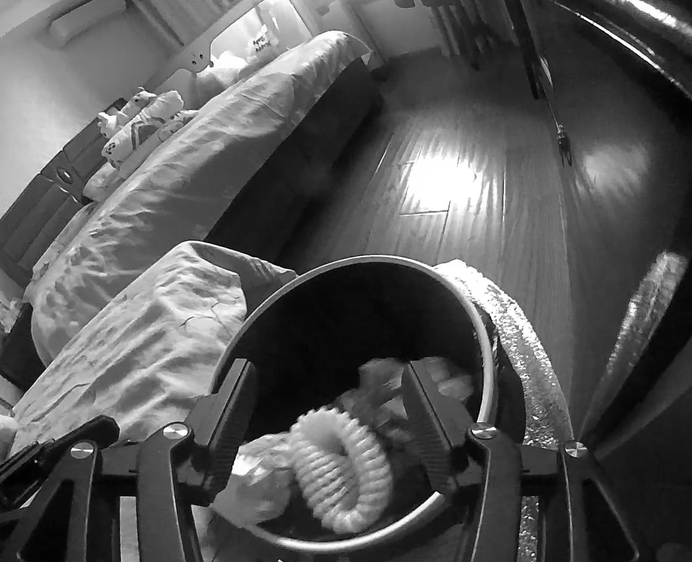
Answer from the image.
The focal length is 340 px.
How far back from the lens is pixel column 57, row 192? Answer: 176.2 cm
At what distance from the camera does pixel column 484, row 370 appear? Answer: 14.9 cm
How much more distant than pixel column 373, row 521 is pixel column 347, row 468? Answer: 2.7 cm
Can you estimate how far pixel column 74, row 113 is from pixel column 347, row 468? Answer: 318.4 cm
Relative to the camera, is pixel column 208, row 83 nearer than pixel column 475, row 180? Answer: no
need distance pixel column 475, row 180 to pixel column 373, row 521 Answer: 100.8 cm
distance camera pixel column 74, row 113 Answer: 183.9 cm
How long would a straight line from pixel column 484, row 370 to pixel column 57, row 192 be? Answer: 285.5 cm
